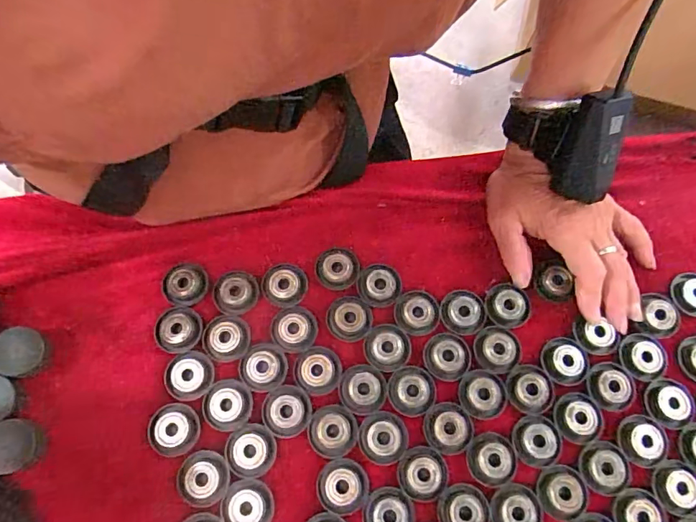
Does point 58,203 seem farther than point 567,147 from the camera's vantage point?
Yes

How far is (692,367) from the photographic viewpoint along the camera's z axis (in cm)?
33.0

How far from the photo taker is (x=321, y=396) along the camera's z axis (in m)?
0.31

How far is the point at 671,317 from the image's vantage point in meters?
0.34

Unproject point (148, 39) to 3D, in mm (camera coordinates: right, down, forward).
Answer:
(-70, -78, 162)

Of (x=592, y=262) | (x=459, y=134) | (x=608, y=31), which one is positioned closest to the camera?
(x=608, y=31)

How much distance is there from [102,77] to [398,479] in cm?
27.4

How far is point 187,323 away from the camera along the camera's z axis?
1.069 ft

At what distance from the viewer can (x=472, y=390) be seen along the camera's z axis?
1.042 feet

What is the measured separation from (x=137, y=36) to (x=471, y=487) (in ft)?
0.99

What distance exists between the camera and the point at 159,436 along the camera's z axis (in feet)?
0.98

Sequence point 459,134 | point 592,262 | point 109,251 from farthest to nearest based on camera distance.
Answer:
point 459,134, point 109,251, point 592,262

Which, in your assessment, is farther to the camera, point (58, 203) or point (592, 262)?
point (58, 203)

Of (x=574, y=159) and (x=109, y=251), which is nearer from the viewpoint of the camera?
(x=574, y=159)

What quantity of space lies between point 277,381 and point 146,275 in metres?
0.13

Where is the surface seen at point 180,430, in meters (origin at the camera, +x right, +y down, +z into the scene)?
(-0.111, 0.113, 0.303)

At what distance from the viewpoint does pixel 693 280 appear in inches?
13.79

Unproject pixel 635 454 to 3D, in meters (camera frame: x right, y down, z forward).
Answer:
(0.191, 0.129, 0.310)

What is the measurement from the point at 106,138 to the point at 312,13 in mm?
104

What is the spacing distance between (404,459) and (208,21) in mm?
269

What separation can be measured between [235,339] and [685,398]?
31.4 cm

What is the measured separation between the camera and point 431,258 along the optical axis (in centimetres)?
35.6

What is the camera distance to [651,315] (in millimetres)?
337
